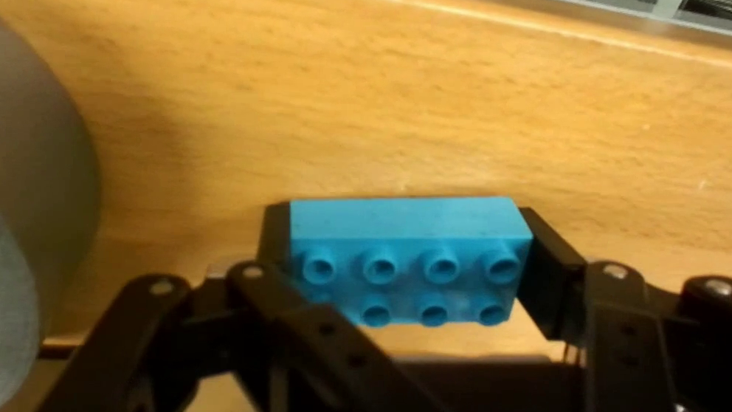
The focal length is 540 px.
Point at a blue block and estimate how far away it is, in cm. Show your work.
Pixel: (408, 261)
Endpoints: (281, 262), (526, 262)
Size in pixels = 526 - 281 = 245 px
Physical size: about 6.6 cm
Depth = focal length * physical size / size in pixels = 540 * 6.6 / 245 = 14.5 cm
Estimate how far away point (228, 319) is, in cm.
11.4
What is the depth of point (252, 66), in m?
0.14
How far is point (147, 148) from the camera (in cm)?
15.0
